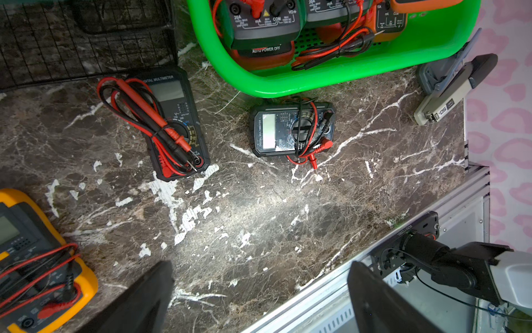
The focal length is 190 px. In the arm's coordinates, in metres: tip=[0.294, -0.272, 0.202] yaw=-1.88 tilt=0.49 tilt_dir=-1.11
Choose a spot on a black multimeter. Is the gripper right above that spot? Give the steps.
Black multimeter: at (176, 123)
Where the gripper would land: (213, 185)
Error right in the picture ≈ -0.044 m
Error up in the picture ≈ 0.079 m
Picture right, in the arm's axes = (cos(yaw), sin(yaw)) = (cos(-1.88), sin(-1.88)) = (-0.304, -0.953)
Picture up, in the arm's axes = (-sin(yaw), cos(yaw)) = (0.953, -0.304)
Move = error right × picture right + error up × picture up = -0.044 × (-0.304, -0.953) + 0.079 × (0.953, -0.304) = (0.089, 0.018) m
Target = tip + move = (0.294, -0.272) + (0.089, 0.018) = (0.383, -0.254) m
Distance to move = √(0.089² + 0.018²) = 0.091 m
Lined up (within 0.02 m)? 0.091 ≥ 0.02, so no
